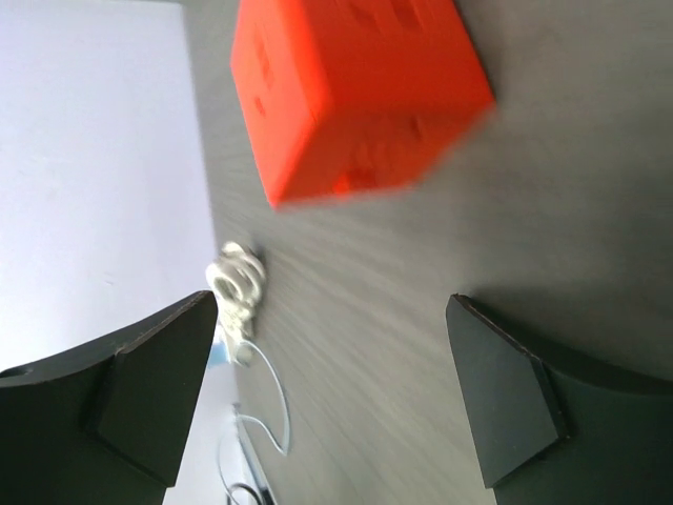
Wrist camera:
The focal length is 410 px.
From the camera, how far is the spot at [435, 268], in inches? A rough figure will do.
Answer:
6 in.
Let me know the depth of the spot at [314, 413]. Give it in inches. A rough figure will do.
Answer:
13 in.
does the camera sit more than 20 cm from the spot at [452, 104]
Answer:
No.
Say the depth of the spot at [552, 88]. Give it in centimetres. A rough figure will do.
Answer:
10 cm.
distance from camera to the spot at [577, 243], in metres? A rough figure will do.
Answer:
0.10 m.
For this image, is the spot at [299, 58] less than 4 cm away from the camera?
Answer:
No.
